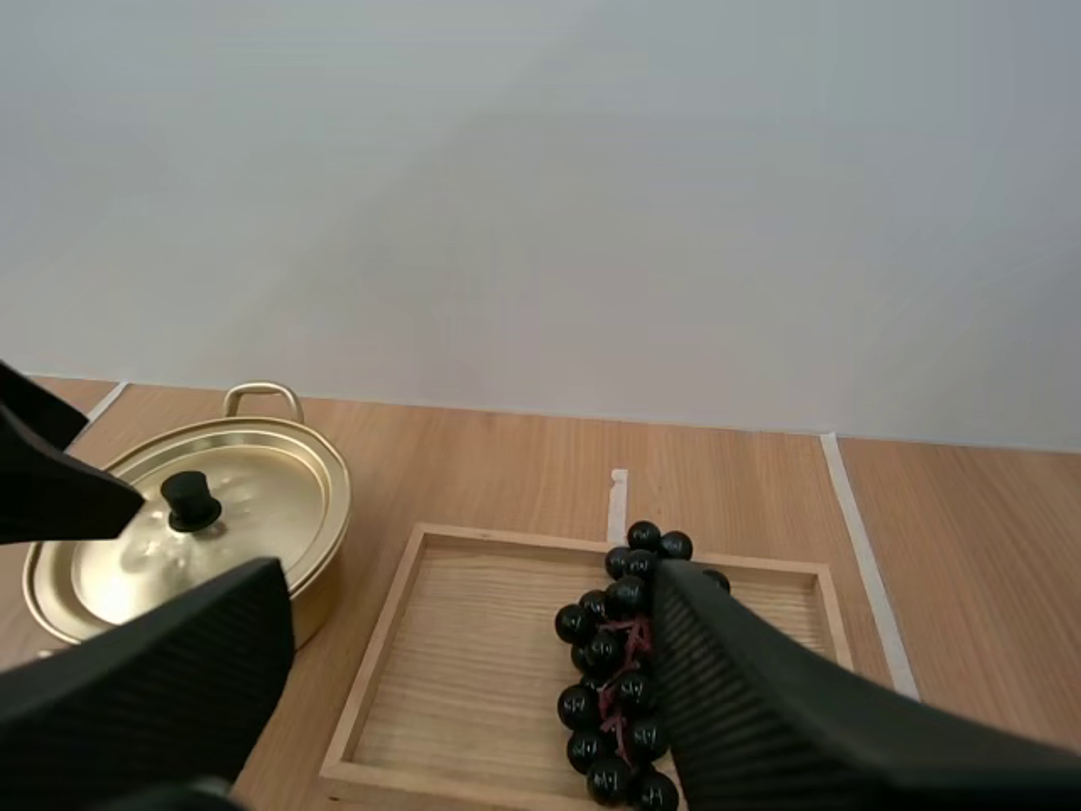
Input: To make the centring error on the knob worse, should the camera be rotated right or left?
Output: Right
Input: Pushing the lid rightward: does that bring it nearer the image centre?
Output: Yes
